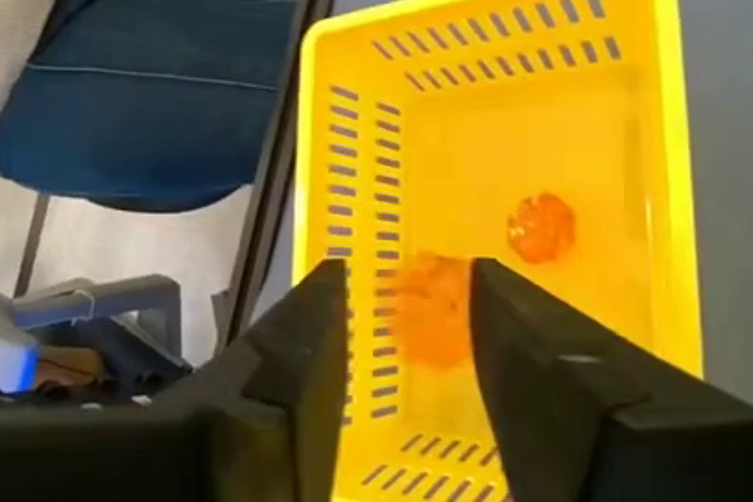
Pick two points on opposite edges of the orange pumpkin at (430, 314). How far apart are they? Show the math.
Real size ≈ 4.2 cm
Edges: (430, 251), (430, 368)
Size in pixels = 368 - 251 = 117 px
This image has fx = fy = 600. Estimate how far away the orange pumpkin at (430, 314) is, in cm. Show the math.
Distance from the camera = focal length × real size / size in pixels = 600 × 4.2 / 117 = 21.5 cm
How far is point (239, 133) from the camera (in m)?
0.560
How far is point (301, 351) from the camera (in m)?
0.069
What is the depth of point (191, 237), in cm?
111.1
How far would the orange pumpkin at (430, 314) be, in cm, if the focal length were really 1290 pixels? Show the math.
Distance from the camera = focal length × real size / size in pixels = 1290 × 4.2 / 117 = 46.3 cm
